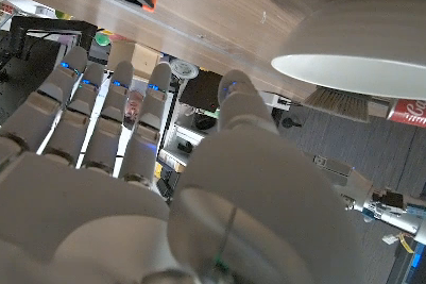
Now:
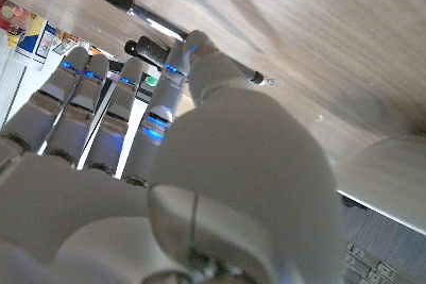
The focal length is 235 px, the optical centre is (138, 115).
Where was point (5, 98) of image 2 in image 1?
out of view
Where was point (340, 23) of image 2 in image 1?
out of view
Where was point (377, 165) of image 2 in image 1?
[315, 22]
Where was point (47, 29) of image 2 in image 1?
out of view
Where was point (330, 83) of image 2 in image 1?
out of view
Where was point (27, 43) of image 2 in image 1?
out of view
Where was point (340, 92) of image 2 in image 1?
out of view
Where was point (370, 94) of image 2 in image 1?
out of view
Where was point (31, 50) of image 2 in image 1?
out of view
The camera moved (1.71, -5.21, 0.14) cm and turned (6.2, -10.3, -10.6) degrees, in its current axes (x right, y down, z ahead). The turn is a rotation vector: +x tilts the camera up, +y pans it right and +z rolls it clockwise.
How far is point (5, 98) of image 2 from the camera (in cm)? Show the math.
Match in image 1: out of view, so can't triangulate
Depth by eye ~ 188.0 cm
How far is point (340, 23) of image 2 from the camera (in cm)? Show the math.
Match in image 1: out of view, so can't triangulate
Depth by eye ~ 10.9 cm
